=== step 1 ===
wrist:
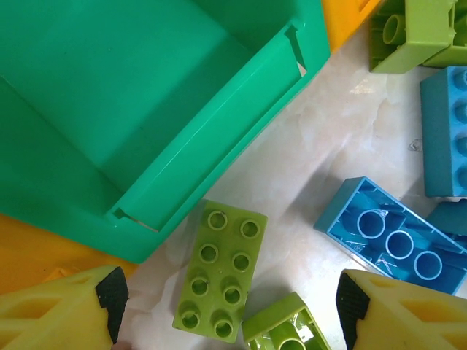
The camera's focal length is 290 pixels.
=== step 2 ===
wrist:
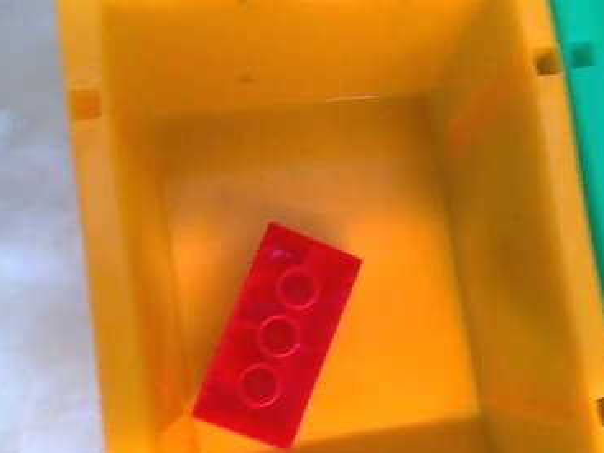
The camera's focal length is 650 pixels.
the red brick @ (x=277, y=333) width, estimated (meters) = 0.032
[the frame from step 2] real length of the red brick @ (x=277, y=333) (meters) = 0.064
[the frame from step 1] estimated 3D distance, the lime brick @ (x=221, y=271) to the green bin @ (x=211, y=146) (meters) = 0.063
